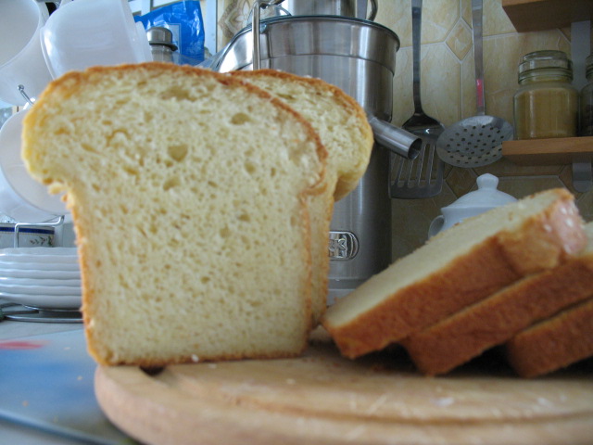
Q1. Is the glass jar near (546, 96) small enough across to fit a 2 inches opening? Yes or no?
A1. no

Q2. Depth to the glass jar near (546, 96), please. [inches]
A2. 45.8 inches

